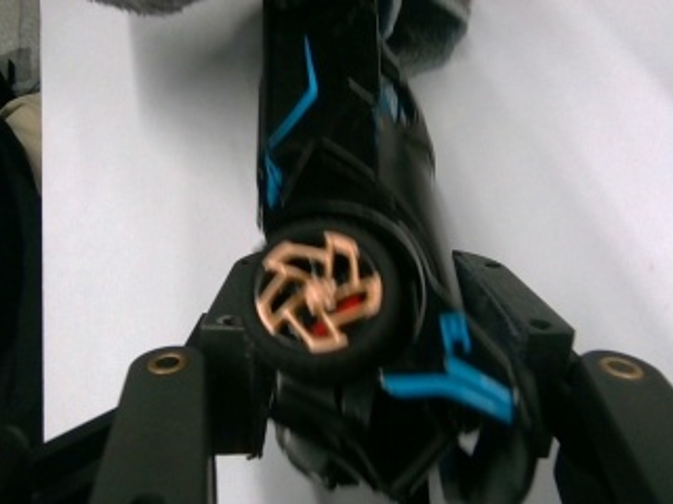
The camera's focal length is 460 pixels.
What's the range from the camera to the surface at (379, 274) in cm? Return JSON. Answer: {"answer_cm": 7.0}
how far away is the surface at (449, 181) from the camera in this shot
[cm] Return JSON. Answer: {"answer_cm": 14.7}
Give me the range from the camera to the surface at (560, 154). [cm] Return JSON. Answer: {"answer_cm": 14.8}
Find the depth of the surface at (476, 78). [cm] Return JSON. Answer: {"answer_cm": 16.6}
